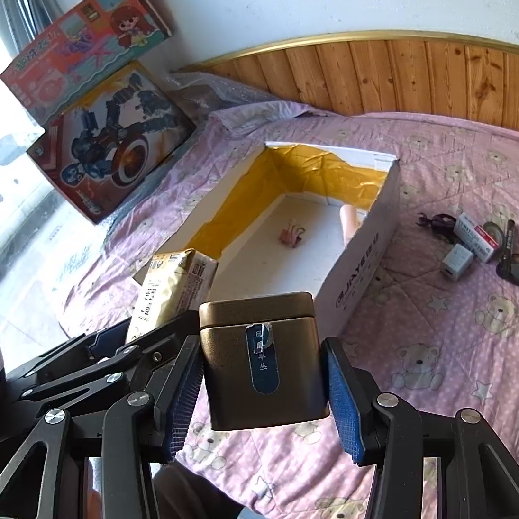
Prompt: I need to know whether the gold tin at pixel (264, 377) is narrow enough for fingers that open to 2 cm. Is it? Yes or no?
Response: no

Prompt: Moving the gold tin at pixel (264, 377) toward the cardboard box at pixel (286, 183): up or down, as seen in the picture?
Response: up

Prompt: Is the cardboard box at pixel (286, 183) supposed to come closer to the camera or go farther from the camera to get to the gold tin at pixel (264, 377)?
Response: closer

